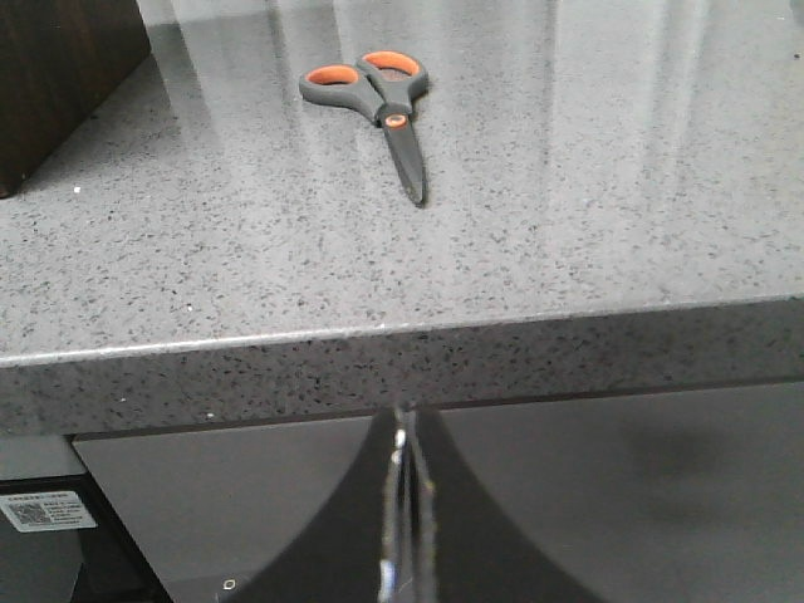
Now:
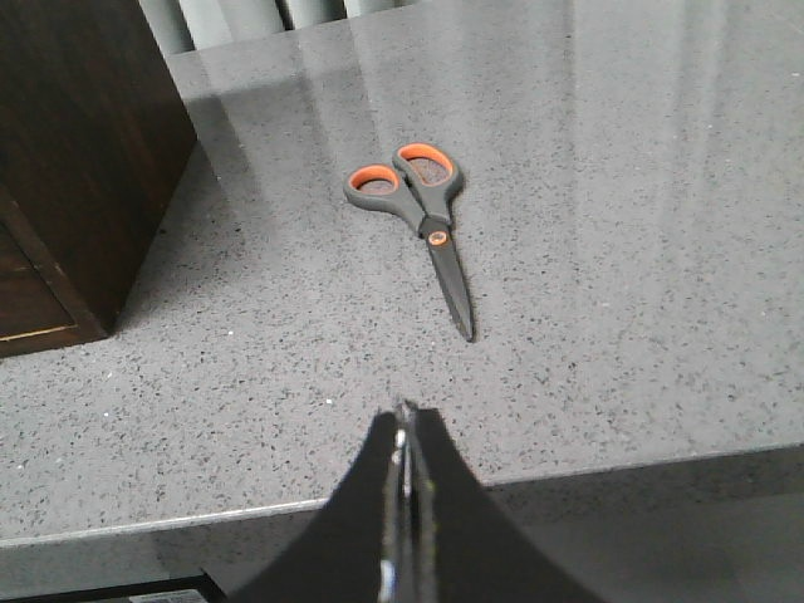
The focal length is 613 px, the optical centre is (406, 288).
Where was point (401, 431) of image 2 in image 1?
on the gripper
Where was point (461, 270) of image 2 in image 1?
[419, 152]
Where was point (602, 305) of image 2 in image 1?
[571, 180]
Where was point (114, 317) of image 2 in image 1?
[21, 181]
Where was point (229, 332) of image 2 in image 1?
[146, 196]
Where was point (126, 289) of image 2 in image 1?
[38, 156]
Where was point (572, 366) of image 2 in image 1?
[532, 228]
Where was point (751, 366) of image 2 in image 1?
[735, 229]
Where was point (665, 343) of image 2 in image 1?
[638, 211]
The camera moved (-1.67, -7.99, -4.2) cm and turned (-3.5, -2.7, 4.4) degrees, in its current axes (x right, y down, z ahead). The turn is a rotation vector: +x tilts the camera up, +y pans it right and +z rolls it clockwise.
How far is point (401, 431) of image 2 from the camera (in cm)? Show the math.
Same point in image 1: it moves with the camera, so can't triangulate
Depth by eye ≈ 10.3 cm
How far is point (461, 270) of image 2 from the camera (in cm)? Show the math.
Same point in image 1: (419, 152)
Lens distortion: small
Without the rotation = (419, 152) rotated by (3.5, 2.7, -4.4) degrees = (436, 110)
Parallax in y = 110 − 270 = -160 px
Pixels from centre = 110 − 288 = -178 px
Depth = (focal length × move down − pixels from centre × move ahead) / parallax = (613 × (-7.99) − (-178) × (-4.2)) / (-160) = (-4897.87 − 747.6) / (-160) = -5645.47 / (-160) = 35.3 cm
